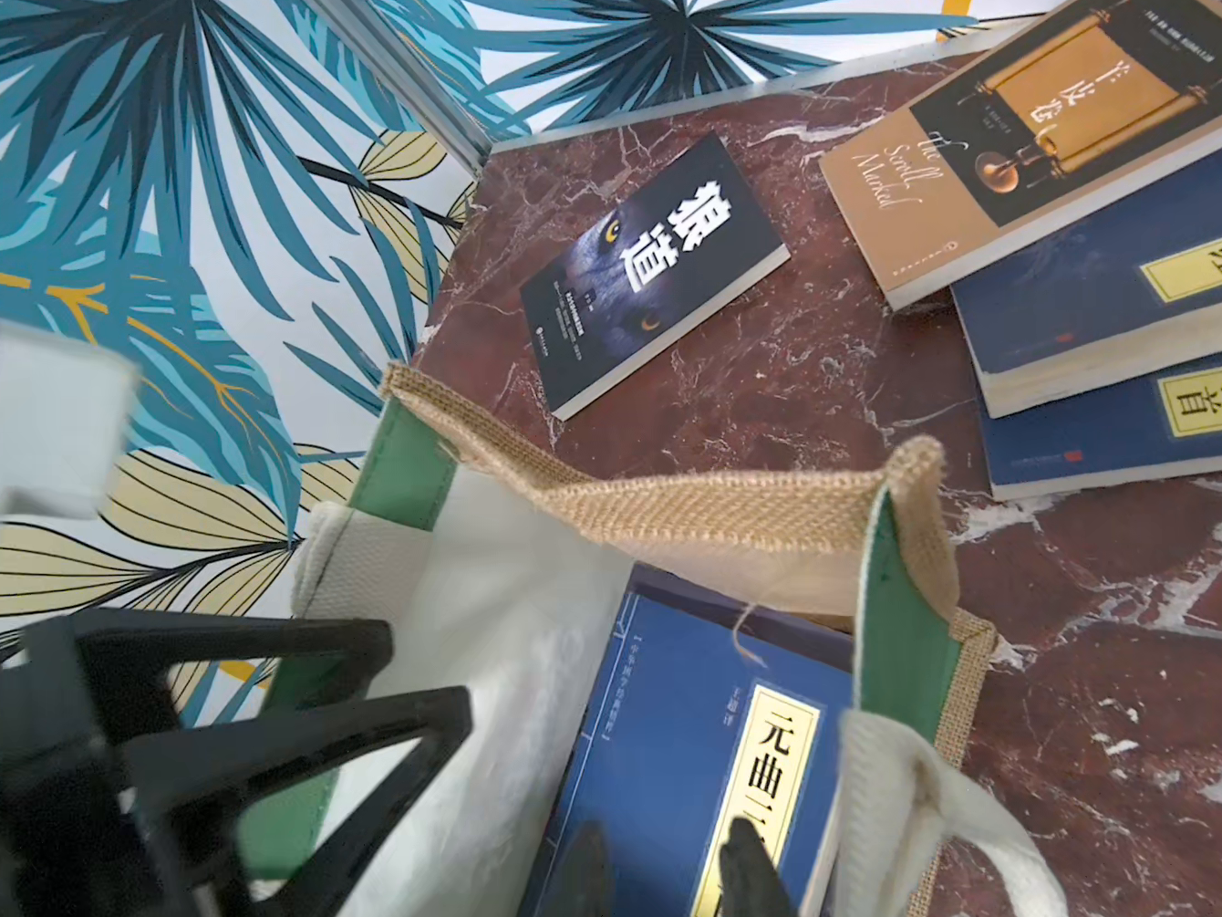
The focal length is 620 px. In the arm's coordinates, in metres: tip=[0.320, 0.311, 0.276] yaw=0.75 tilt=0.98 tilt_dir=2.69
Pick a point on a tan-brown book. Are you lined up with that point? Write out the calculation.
Tan-brown book: at (1139, 78)
Going straight down, the gripper lands at: (908, 817)
Error right in the picture: about 0.177 m
Error up in the picture: about 0.345 m
Picture right, in the arm's axes = (cos(yaw), sin(yaw)) = (cos(0.75), sin(0.75)) = (0.732, 0.682)
Picture up, in the arm's axes = (-sin(yaw), cos(yaw)) = (-0.682, 0.732)
Move = error right * picture right + error up * picture up = 0.177 * (0.732, 0.682) + 0.345 * (-0.682, 0.732) = (-0.106, 0.373) m
Target = tip + move = (0.320, 0.311) + (-0.106, 0.373) = (0.214, 0.684) m
Length of the move = sqrt((-0.106)^2 + 0.373^2) = 0.388 m
Lined up (within 0.02 m)? 0.388 >= 0.02, so no
